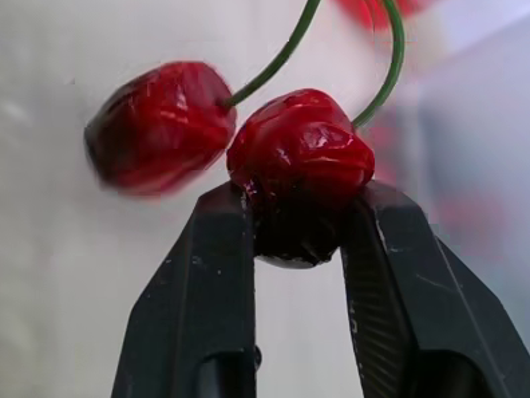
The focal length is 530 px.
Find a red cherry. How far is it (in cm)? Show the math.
Location: (297, 158)
Endpoints: (279, 98), (331, 253)
Size in the image = sqrt((331 - 279)^2 + (253 - 98)^2) = 163 px
True size: about 2.8 cm
Depth = focal length * true size / size in the image = 530 * 2.8 / 163 = 9.1 cm
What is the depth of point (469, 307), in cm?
6.2
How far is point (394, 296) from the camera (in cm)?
6.3
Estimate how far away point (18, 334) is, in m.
0.203
